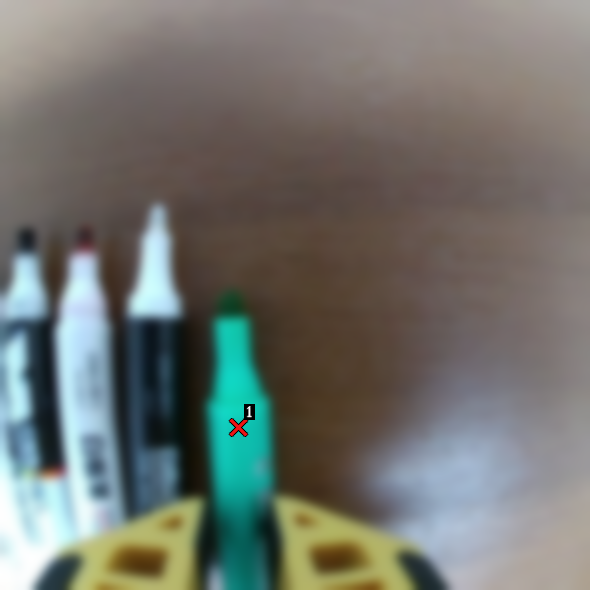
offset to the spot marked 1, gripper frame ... 0.3 cm to the left, then 2.2 cm up, then 0.7 cm forward
